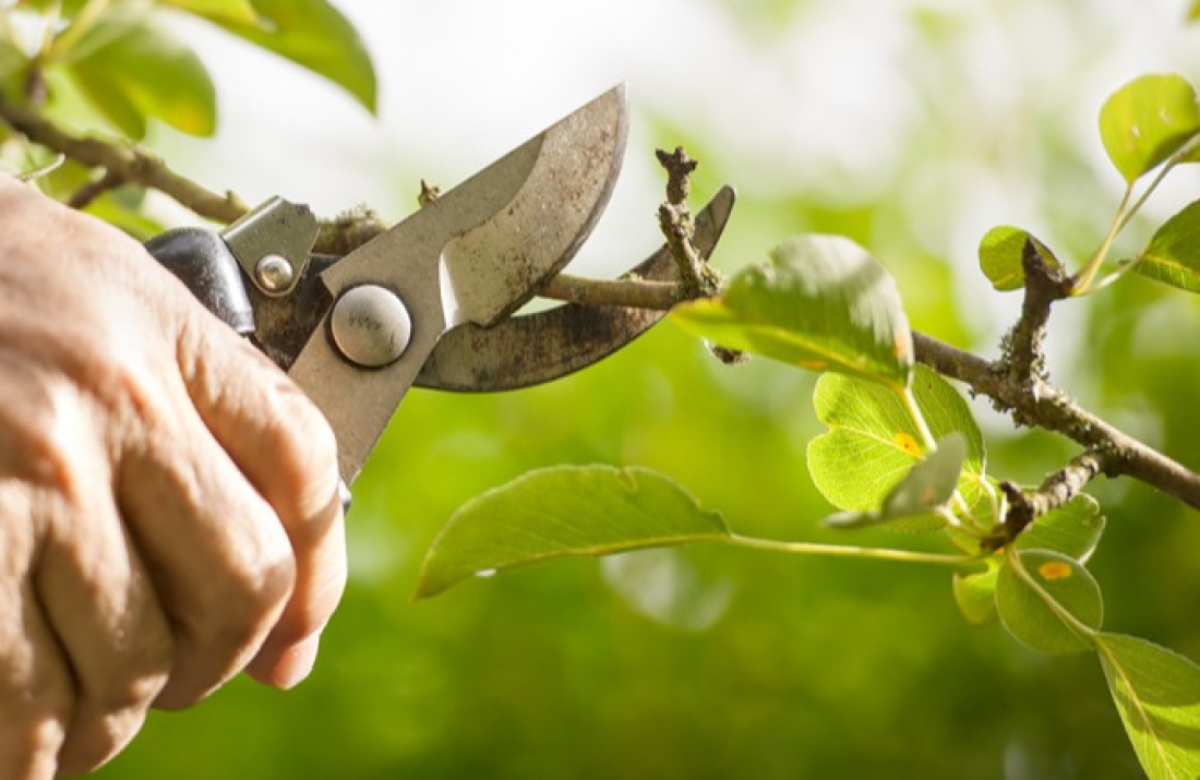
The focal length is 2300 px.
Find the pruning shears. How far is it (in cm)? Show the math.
Pixel: (430, 284)
Endpoints: (232, 326), (732, 202)
Span in pixels = √((732 - 232)² + (326 - 202)²) = 515 px
Physical span ≈ 10.8 cm
Depth = focal length × physical span / span in pixels = 2300 × 10.8 / 515 = 48.2 cm
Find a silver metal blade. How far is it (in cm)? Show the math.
Pixel: (465, 264)
Endpoints: (321, 408), (623, 106)
Span in pixels = √((623 - 321)² + (408 - 106)²) = 427 px
Physical span ≈ 9.0 cm
Depth = focal length × physical span / span in pixels = 2300 × 9.0 / 427 = 48.5 cm
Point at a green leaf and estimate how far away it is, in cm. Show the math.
Pixel: (565, 520)
Endpoints: (431, 548), (717, 514)
Span in pixels = √((717 - 431)² + (548 - 514)²) = 288 px
Physical span ≈ 5.4 cm
Depth = focal length × physical span / span in pixels = 2300 × 5.4 / 288 = 43.1 cm
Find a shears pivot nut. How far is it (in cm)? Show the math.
Pixel: (370, 326)
Endpoints: (346, 290), (395, 361)
Span in pixels = √((395 - 346)² + (361 - 290)²) = 86 px
Physical span ≈ 1.8 cm
Depth = focal length × physical span / span in pixels = 2300 × 1.8 / 86 = 48.1 cm
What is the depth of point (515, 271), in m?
0.480
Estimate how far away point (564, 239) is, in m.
0.477
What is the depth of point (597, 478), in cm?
42.9
